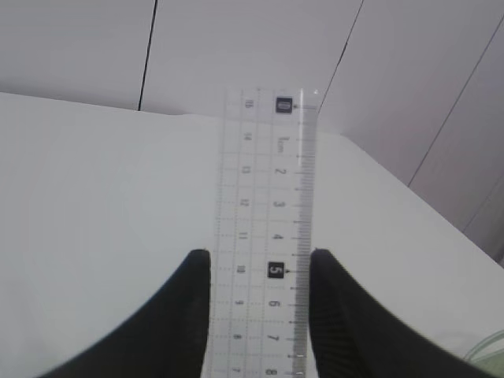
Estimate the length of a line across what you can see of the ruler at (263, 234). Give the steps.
True size: about 2.9 cm
Edges: (215, 231), (310, 238)
Size in the image = sqrt((310 - 215)^2 + (238 - 231)^2) = 95 px
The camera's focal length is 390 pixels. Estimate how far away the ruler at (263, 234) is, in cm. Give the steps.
Distance = focal length * true size / size in the image = 390 * 2.9 / 95 = 11.9 cm
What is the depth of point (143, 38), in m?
0.682
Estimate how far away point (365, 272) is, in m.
0.492
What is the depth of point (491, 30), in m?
0.924
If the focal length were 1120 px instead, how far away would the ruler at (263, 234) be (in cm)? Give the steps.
Distance = focal length * true size / size in the image = 1120 * 2.9 / 95 = 34.2 cm
